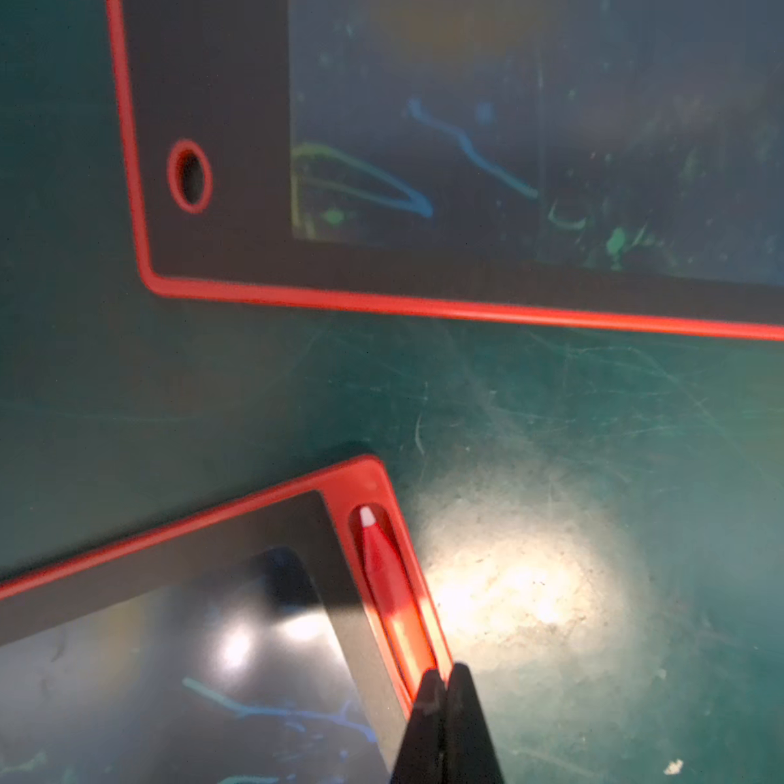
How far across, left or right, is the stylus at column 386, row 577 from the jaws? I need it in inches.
Left 0.6 inches

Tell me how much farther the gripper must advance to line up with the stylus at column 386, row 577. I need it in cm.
1.9 centimeters

